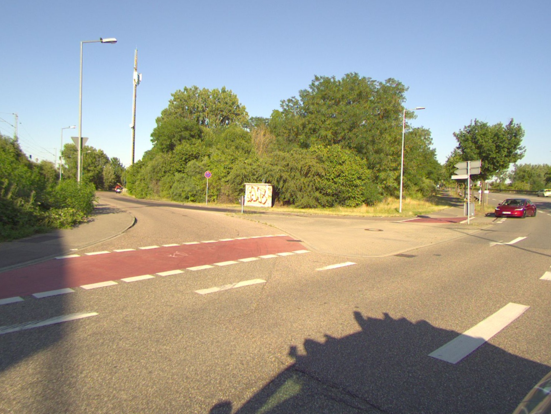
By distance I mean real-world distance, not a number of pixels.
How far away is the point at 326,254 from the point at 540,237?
9926 millimetres

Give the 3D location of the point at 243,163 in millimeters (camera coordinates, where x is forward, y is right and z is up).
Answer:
(36050, -3030, 3998)

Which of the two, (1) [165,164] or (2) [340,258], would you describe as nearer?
(2) [340,258]

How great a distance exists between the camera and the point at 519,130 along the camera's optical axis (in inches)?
1345

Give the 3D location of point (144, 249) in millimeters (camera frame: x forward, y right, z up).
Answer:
(9256, -3260, -1018)

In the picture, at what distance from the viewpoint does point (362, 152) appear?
39169 millimetres

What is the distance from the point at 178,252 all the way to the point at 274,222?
949 cm

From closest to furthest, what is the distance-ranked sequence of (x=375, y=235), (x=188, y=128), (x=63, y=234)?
(x=63, y=234) < (x=375, y=235) < (x=188, y=128)

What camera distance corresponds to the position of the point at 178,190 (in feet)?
125

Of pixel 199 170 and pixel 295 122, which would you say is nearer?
pixel 199 170

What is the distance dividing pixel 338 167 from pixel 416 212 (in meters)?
7.27

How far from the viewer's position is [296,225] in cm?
1698

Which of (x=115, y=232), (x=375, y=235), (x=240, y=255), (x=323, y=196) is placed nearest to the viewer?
(x=240, y=255)

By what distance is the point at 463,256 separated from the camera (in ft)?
33.7

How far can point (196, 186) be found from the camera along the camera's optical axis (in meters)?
38.8

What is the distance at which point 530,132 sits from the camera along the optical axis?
34255 mm

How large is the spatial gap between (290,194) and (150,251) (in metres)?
26.0

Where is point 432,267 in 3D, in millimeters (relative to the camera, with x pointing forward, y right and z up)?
(8489, 3339, -1240)

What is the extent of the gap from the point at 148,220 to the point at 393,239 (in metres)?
9.93

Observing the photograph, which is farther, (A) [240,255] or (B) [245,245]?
(B) [245,245]

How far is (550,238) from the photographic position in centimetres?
1480

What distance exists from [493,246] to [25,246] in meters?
13.1

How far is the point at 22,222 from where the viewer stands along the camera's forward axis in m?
10.8
